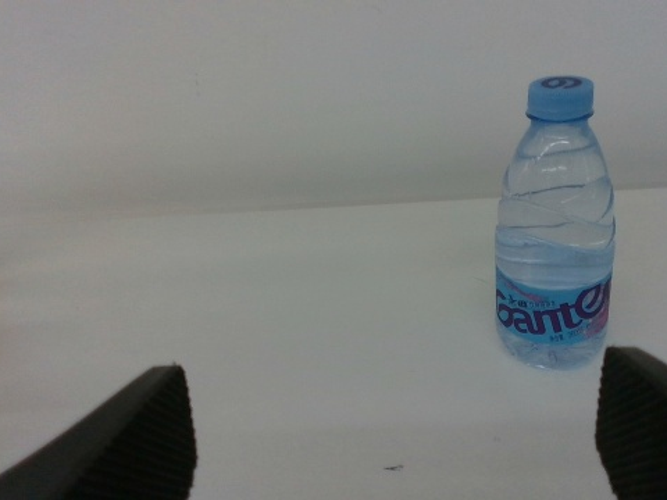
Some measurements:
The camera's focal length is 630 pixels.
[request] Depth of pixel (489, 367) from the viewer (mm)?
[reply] The distance between the lens and pixel (489, 367) is 388 mm.
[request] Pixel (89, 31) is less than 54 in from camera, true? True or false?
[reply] true
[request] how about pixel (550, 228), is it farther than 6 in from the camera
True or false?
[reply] true
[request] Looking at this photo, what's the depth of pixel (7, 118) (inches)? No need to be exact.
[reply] In camera coordinates, pixel (7, 118) has a depth of 26 in.
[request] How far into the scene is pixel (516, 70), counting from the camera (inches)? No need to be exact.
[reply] From where the picture was taken, pixel (516, 70) is about 23 in away.
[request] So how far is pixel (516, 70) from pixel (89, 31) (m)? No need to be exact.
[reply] Measured in 3D, the distance from pixel (516, 70) to pixel (89, 31) is 0.40 m.
